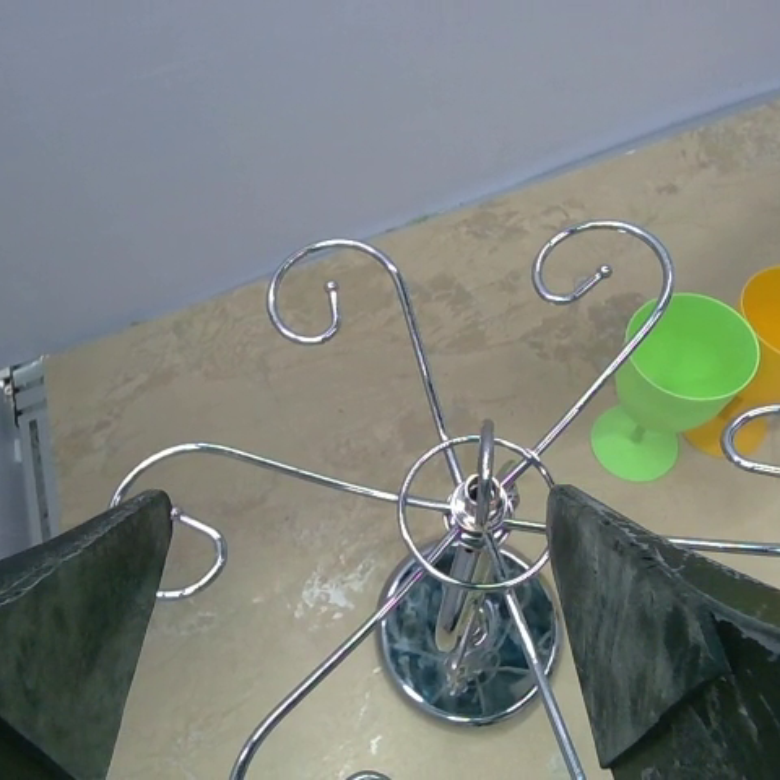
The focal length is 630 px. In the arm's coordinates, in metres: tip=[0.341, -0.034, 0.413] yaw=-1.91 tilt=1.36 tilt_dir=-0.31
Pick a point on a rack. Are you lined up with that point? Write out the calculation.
Rack: pixel (465, 608)
Where the gripper would land if lowered vertically: (435, 682)
Error right in the picture: about 0.024 m
Error up in the picture: about 0.000 m
Picture right, in the arm's axes = (cos(yaw), sin(yaw)) = (cos(-1.91), sin(-1.91)) = (-0.333, -0.943)
Picture up, in the arm's axes = (-sin(yaw), cos(yaw)) = (0.943, -0.333)
Move = error right * picture right + error up * picture up = 0.024 * (-0.333, -0.943) + 0.000 * (0.943, -0.333) = (-0.008, -0.023) m
New position = tip + move = (0.341, -0.034) + (-0.008, -0.023) = (0.333, -0.057) m
Distance to move = sqrt((-0.008)^2 + (-0.023)^2) = 0.024 m
Lined up (within 0.02 m)? 0.024 >= 0.02, so no
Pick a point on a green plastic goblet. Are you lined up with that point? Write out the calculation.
Green plastic goblet: pixel (696, 361)
Where the gripper would land if lowered vertically: (435, 682)
Error right in the picture: about 0.205 m
Error up in the picture: about 0.205 m
Picture right, in the arm's axes = (cos(yaw), sin(yaw)) = (cos(-1.91), sin(-1.91)) = (-0.333, -0.943)
Picture up, in the arm's axes = (-sin(yaw), cos(yaw)) = (0.943, -0.333)
Move = error right * picture right + error up * picture up = 0.205 * (-0.333, -0.943) + 0.205 * (0.943, -0.333) = (0.125, -0.262) m
New position = tip + move = (0.341, -0.034) + (0.125, -0.262) = (0.466, -0.296) m
Distance to move = sqrt(0.125^2 + (-0.262)^2) = 0.290 m
Lined up (within 0.02 m)? 0.290 >= 0.02, so no
